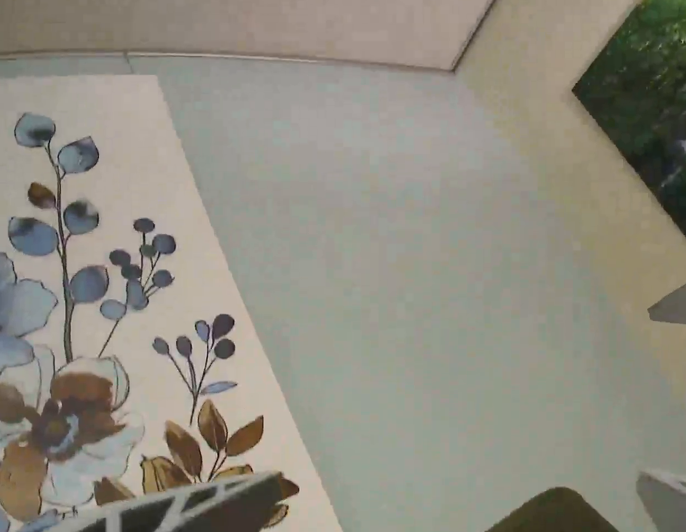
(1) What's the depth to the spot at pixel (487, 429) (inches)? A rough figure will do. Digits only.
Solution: 47
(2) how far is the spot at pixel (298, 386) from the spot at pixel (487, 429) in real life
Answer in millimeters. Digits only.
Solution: 456
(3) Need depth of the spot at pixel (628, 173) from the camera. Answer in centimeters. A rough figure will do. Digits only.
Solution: 158
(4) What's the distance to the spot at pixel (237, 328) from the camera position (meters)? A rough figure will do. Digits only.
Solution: 1.12
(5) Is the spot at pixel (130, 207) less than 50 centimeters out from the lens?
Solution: no
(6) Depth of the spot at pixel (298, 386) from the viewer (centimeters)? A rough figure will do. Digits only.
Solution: 111
